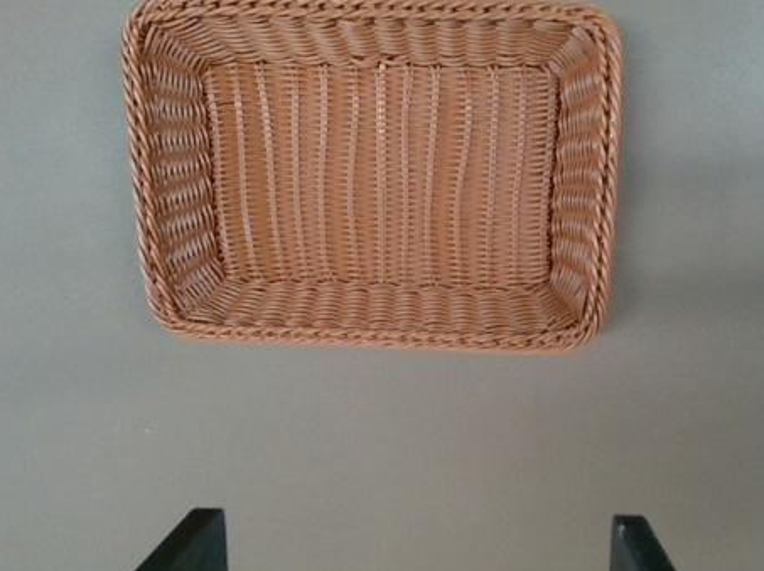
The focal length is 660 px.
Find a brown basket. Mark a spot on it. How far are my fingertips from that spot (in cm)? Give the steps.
Where the fingertips would meet: at (419, 550), depth ~ 16.4 cm
Brown basket: at (366, 169), depth ~ 52.1 cm
Ahead = object depth - fingertip depth = 52.1 - 16.4 = 35.7 cm
Right of the fingertips ~ -6.4 cm
Down from the fingertips ~ -17.0 cm
Distance = sqrt(ahead**2 + right**2 + down**2) = sqrt(35.7**2 + (-6.4)**2 + (-17.0)**2) = 40.1 cm
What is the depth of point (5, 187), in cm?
53.7
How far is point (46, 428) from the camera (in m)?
0.588
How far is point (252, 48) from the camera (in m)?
0.483
